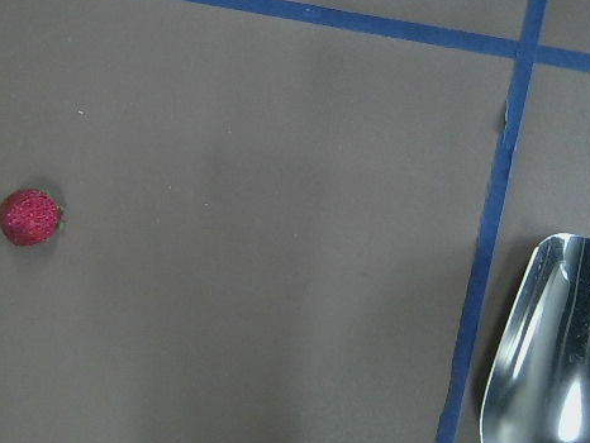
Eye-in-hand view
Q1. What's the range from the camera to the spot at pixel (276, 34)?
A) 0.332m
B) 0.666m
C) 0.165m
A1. A

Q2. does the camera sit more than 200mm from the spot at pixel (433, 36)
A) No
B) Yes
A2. B

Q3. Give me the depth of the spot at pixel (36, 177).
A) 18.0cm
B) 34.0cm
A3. B

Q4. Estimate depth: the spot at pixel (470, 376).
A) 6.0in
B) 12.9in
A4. B

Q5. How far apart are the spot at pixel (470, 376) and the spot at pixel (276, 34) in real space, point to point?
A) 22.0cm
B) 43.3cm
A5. A

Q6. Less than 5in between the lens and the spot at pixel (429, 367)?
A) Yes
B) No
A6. B

